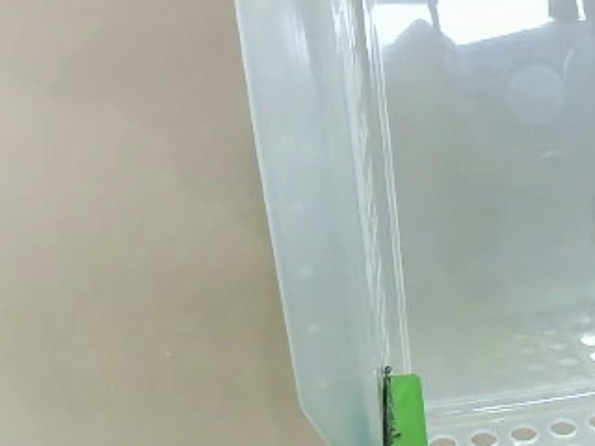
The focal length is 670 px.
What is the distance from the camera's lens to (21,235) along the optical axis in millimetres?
226

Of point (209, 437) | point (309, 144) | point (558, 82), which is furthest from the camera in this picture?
point (209, 437)

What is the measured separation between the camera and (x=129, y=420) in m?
0.248

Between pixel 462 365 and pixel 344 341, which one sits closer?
pixel 344 341

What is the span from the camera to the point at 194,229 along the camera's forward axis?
0.702ft

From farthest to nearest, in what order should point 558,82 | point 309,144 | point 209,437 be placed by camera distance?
point 209,437, point 558,82, point 309,144

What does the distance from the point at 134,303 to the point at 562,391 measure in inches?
5.68

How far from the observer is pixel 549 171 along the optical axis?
0.179 metres

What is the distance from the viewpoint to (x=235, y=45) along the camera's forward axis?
0.190 metres

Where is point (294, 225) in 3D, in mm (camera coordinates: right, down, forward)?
(0, 0, 95)

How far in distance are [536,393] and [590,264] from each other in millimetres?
44

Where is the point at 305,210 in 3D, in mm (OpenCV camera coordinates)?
(1, -2, 95)

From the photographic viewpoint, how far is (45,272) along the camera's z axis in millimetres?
230

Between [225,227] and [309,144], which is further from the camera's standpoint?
[225,227]

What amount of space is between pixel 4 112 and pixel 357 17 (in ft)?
0.401

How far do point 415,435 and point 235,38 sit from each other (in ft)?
0.403

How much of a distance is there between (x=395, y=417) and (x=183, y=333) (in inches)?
4.62

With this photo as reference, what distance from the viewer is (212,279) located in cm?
21.9

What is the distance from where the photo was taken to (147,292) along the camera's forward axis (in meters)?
0.226

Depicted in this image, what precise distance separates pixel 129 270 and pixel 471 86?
12.6 centimetres

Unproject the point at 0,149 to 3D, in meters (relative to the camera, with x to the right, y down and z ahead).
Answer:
(-0.102, -0.025, 0.216)

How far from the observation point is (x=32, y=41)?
0.657 ft
